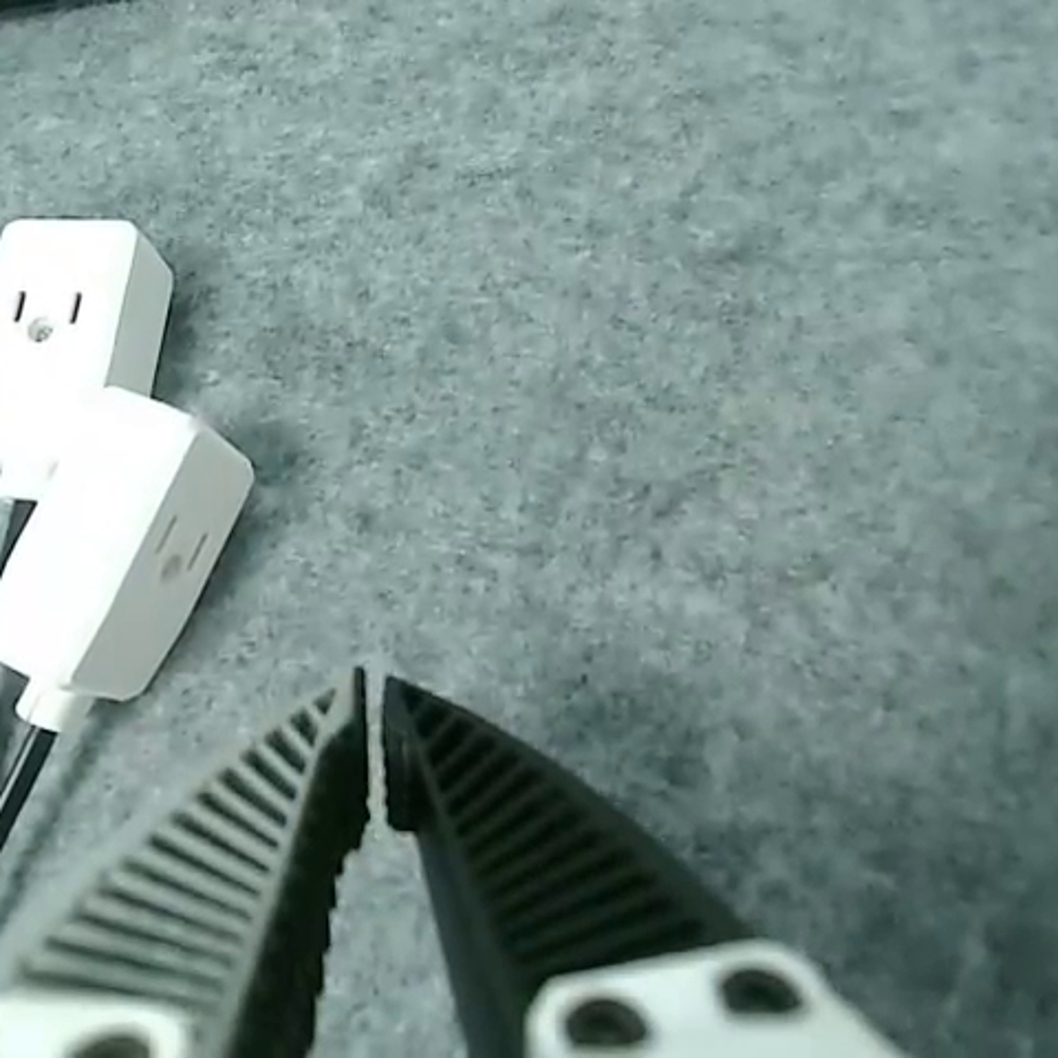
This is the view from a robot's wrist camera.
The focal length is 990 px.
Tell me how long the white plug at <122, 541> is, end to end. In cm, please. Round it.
6 cm

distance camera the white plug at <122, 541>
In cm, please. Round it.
16 cm

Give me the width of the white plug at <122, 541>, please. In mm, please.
31 mm

